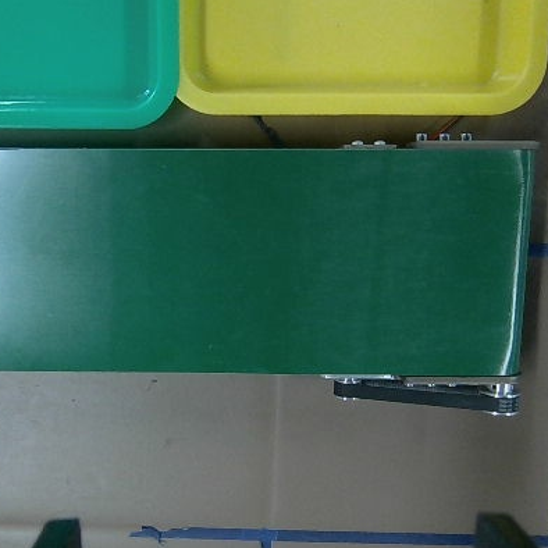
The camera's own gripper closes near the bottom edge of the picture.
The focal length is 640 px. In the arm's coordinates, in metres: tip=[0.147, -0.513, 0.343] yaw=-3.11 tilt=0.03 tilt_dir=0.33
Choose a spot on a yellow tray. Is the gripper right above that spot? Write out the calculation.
Yellow tray: at (281, 39)
Where the gripper would land: (256, 343)
Gap right in the picture ~ 0.022 m
Gap up in the picture ~ 0.212 m
Picture right, in the arm's axes = (cos(yaw), sin(yaw)) = (cos(-3.11), sin(-3.11)) = (-1.000, -0.032)
Picture up, in the arm's axes = (-sin(yaw), cos(yaw)) = (0.032, -1.000)
Move = gap right * picture right + gap up * picture up = 0.022 * (-1.000, -0.032) + 0.212 * (0.032, -1.000) = (-0.015, -0.213) m
Target = tip + move = (0.147, -0.513) + (-0.015, -0.213) = (0.132, -0.726) m
Distance to move = sqrt((-0.015)**2 + (-0.213)**2) = 0.214 m
Lined up (within 0.02 m)? 0.214 >= 0.02, so no
